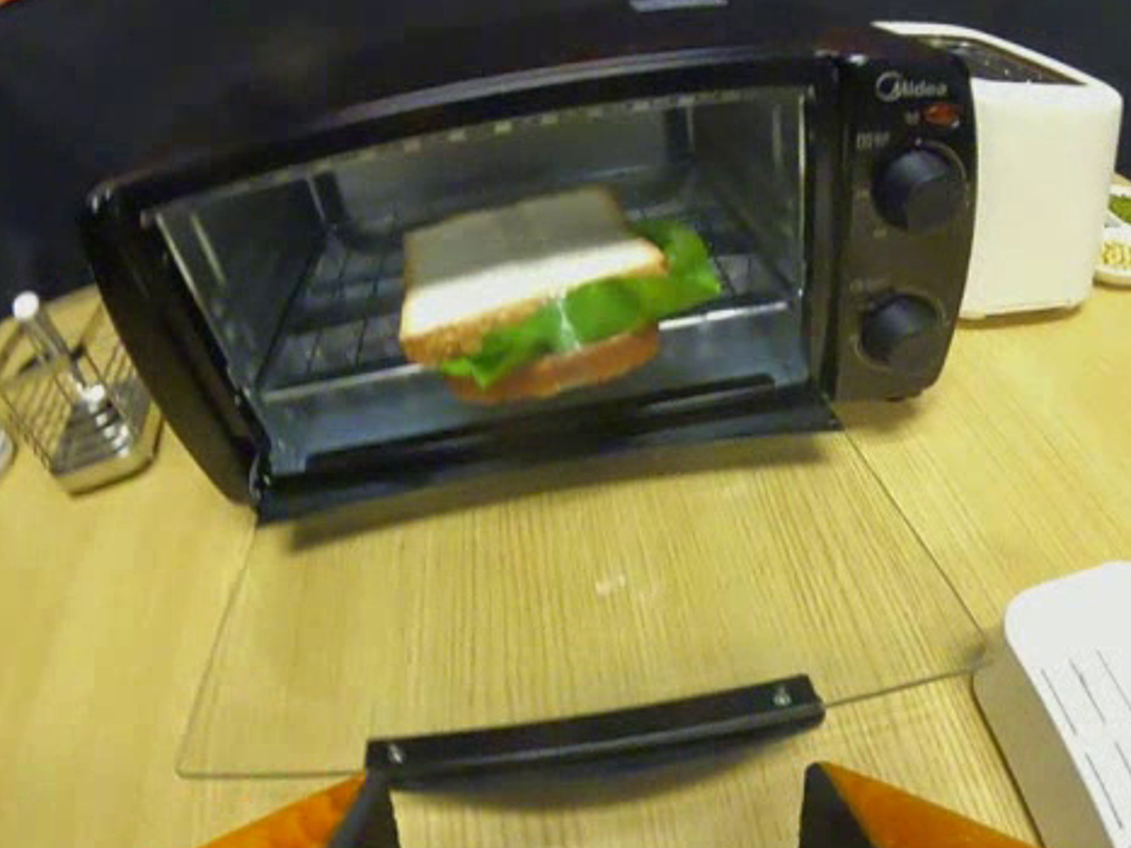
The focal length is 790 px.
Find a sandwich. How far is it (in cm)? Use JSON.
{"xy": [553, 279], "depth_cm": 25.7}
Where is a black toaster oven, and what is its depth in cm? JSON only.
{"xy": [650, 170], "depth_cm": 46.9}
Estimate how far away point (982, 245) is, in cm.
37.3
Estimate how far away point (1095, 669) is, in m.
0.206
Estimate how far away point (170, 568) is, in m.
0.341
